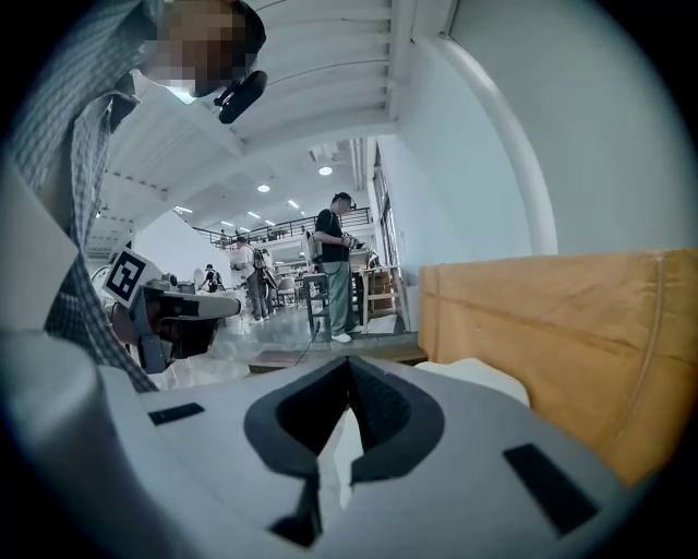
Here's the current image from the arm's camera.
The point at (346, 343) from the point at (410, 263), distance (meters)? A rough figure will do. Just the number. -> 1.29
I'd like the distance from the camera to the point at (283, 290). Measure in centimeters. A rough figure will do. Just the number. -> 382
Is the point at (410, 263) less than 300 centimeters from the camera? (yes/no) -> yes
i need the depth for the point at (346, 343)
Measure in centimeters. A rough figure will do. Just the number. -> 170
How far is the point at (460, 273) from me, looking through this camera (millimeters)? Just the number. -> 868
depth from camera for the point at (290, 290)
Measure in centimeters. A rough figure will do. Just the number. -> 387
